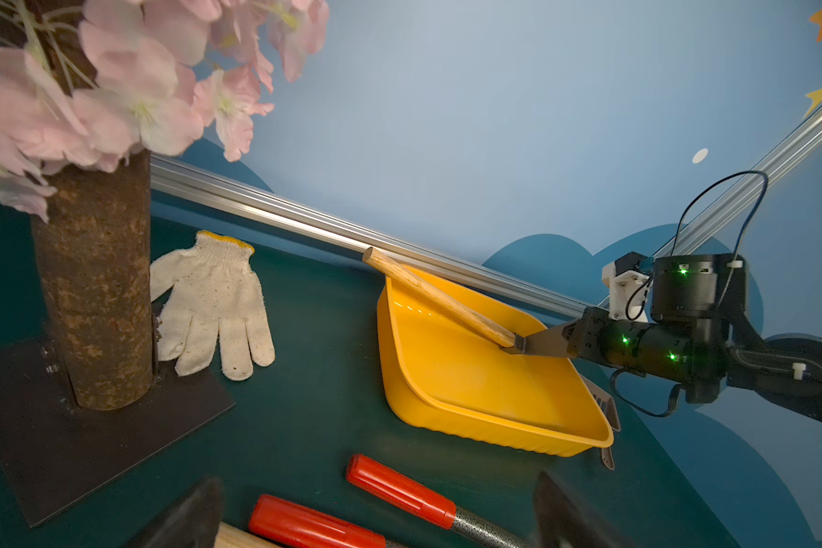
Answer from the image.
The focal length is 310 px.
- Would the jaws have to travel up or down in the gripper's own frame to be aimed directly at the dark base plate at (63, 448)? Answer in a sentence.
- In the end effector's frame, the vertical direction toward the dark base plate at (63, 448) is down.
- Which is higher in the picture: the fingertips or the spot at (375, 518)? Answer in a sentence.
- In the picture, the fingertips appear higher than the spot at (375, 518).
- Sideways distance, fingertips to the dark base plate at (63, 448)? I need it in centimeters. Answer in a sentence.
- With respect to the gripper tips, the lateral displacement of the dark base plate at (63, 448) is 22.5 centimeters left.
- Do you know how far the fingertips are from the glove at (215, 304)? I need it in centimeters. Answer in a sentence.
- Measured at the fingertips, my distance to the glove at (215, 304) is 32.3 centimeters.
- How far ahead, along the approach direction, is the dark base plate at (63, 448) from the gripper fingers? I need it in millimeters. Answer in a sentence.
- The axial distance from the jaws to the dark base plate at (63, 448) is 93 millimeters.
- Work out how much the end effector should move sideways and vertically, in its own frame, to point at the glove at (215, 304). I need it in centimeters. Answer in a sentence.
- In the gripper's own frame, pointing the fingers straight at the glove at (215, 304) calls for a shift of 18.3 centimeters left and 7.7 centimeters down.
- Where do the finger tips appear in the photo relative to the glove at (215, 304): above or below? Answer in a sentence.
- The finger tips appear below the glove at (215, 304) in the photo.
